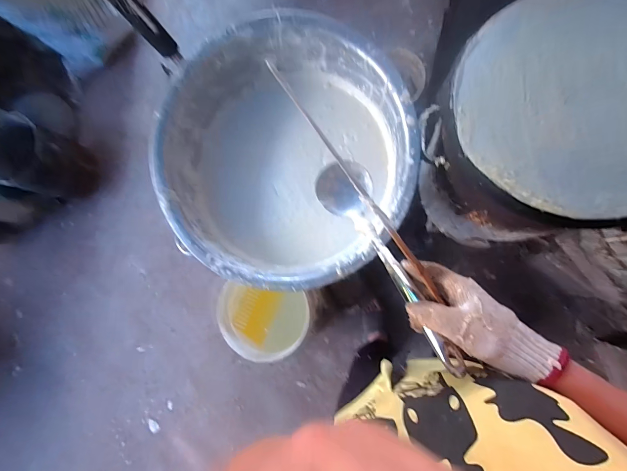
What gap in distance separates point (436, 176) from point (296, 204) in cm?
33.0

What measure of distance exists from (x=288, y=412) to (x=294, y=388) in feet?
0.418

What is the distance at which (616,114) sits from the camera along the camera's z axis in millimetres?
449

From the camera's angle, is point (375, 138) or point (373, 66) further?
point (375, 138)

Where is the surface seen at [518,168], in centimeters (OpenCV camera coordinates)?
(30.9, -10.1, 46.9)

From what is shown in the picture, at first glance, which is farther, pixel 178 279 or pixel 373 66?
pixel 178 279

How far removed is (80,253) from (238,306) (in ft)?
3.533

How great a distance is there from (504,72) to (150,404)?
65.16 inches

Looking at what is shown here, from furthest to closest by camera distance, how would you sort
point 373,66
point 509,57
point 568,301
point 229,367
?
point 229,367
point 568,301
point 373,66
point 509,57

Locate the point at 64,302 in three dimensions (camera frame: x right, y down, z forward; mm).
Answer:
(-1159, 311, 1523)

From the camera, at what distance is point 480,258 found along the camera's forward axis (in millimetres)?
1188

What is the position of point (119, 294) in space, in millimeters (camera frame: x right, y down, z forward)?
(-867, 265, 1454)

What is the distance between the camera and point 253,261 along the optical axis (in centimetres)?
73.7

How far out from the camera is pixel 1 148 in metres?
1.270

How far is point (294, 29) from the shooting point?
0.645 metres

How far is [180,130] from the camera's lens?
2.395 ft

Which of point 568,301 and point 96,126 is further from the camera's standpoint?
point 96,126

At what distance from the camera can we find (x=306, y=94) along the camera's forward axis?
30.15 inches

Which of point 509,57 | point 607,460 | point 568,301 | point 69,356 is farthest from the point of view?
point 69,356

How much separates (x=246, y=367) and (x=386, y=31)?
1.588 meters

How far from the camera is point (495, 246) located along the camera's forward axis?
117.8cm

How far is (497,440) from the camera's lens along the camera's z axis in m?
0.222

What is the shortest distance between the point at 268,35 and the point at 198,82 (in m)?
0.178
